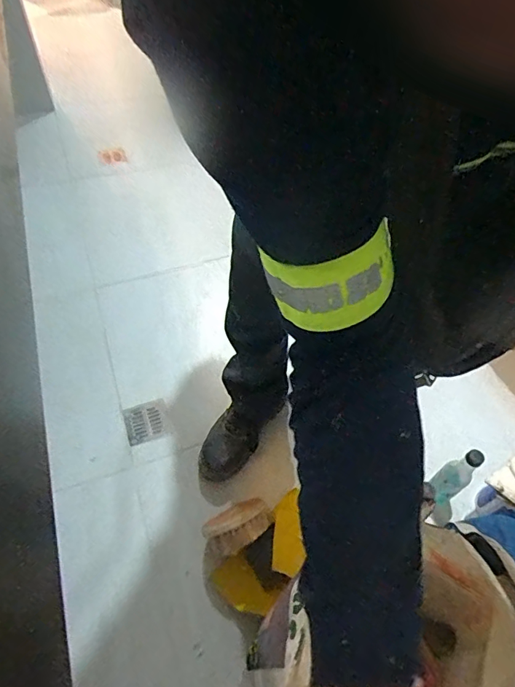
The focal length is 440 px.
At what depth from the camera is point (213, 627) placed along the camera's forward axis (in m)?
0.835

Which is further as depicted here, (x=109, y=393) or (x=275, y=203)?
(x=109, y=393)

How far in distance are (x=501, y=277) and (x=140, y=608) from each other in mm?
861

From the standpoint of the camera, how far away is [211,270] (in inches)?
56.11

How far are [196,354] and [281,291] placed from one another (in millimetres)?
967

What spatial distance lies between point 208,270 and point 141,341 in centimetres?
32.9

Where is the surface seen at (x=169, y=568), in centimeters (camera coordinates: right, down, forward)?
(-18.0, 45.9, 89.8)

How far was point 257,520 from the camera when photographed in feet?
2.802

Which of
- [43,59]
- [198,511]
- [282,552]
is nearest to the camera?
[282,552]

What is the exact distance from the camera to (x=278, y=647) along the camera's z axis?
23.64 inches

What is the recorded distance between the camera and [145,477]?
39.82 inches

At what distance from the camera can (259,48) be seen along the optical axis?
251 millimetres

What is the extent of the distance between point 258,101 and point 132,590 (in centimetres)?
90.3

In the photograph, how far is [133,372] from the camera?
1.190 m

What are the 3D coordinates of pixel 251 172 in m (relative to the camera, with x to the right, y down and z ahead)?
(-0.004, -0.109, 0.280)

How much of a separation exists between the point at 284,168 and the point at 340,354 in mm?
145

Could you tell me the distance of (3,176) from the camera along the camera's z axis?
569mm

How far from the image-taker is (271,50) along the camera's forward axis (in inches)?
10.06

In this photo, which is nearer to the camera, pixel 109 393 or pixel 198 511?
pixel 198 511

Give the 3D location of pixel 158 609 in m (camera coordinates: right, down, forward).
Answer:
(-0.192, 0.514, 0.851)

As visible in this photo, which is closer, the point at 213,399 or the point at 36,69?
the point at 213,399

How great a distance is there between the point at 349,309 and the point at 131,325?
3.638 ft

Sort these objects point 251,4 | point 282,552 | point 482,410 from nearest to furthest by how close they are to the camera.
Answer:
point 251,4 → point 282,552 → point 482,410
